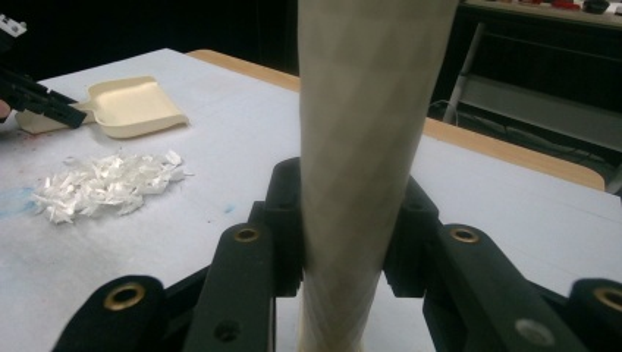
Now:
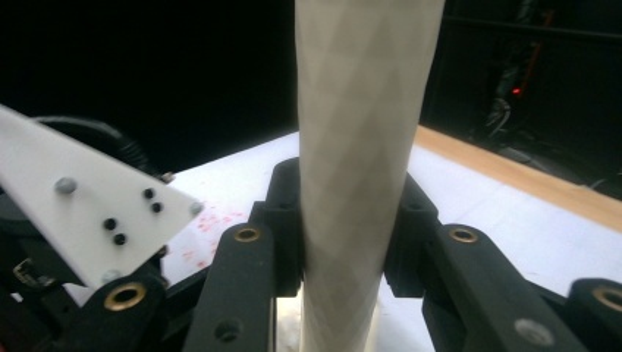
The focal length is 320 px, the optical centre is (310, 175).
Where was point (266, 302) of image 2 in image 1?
on the gripper
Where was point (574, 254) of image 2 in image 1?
[279, 108]
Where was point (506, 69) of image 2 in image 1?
hidden
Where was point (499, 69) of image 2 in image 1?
hidden
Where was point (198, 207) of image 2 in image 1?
out of view
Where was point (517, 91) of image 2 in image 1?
hidden
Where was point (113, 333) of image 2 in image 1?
on the gripper
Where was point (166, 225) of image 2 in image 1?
out of view
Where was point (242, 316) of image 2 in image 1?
on the gripper
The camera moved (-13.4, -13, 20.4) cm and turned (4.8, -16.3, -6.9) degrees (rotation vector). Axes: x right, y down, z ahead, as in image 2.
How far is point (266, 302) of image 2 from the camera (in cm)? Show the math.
In image 1: it moves with the camera, so can't triangulate
Depth ≈ 5.3 cm
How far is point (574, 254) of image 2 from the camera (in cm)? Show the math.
In image 1: (279, 108)
Lens distortion: small
Without the rotation = (279, 108) rotated by (-4.8, 16.3, 6.9) degrees = (377, 137)
Parallax in x = 377 - 574 = -197 px
Pixels from centre = 377 - 310 = 67 px
Depth = (focal length × move right - pixels from centre × move ahead) / parallax = (320 × (-13.4) - 67 × 20.4) / (-197) = (-4288 - 1366.8) / (-197) = -5654.8 / (-197) = 28.7 cm
